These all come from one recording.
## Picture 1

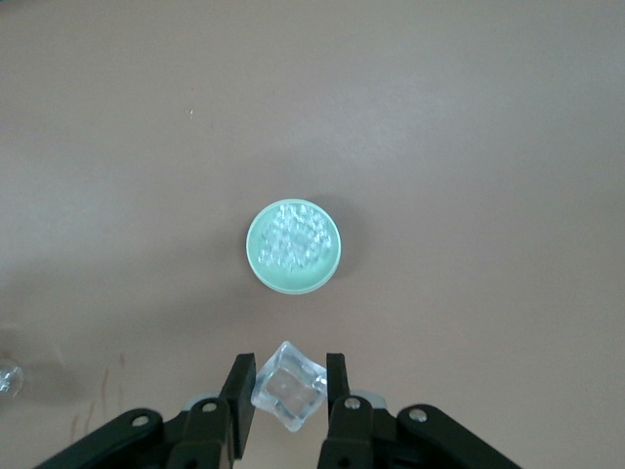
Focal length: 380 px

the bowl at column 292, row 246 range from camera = 56.4 cm
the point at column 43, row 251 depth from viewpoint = 59.5 cm
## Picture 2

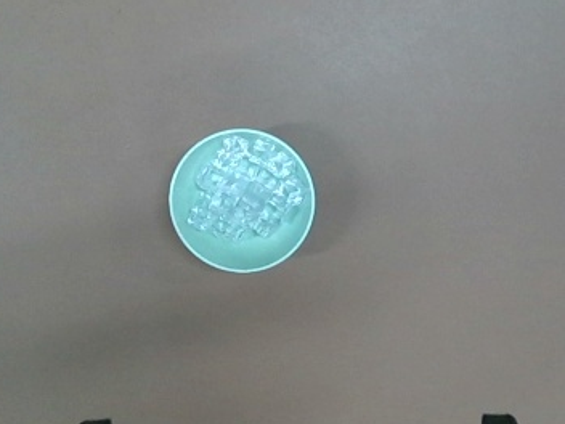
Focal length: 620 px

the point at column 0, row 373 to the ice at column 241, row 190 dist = 32.2 cm
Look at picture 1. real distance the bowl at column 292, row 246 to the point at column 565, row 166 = 42.5 cm
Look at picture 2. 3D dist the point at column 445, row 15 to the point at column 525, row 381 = 39.4 cm
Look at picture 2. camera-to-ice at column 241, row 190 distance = 60.6 cm
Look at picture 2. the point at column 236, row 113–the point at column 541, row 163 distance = 31.1 cm
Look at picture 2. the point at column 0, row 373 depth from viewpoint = 67.4 cm
